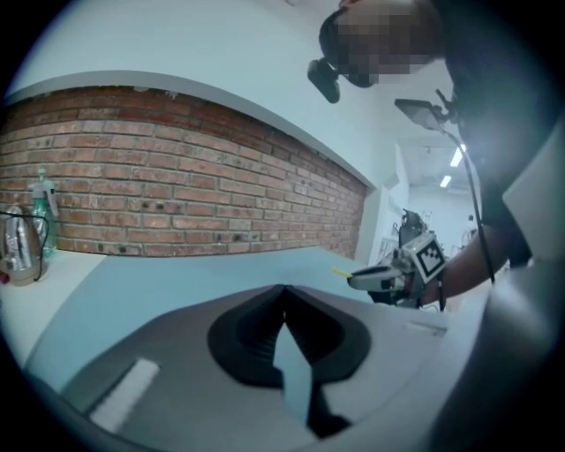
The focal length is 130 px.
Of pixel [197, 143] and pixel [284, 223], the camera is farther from pixel [284, 223].
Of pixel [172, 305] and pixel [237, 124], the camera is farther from pixel [237, 124].
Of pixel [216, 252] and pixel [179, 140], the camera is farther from pixel [216, 252].
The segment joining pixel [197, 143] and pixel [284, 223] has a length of 57 centimeters.
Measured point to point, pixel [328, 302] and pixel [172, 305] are 37 centimeters apart.
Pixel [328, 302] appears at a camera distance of 8 centimeters.
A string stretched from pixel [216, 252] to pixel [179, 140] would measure 48 centimeters.
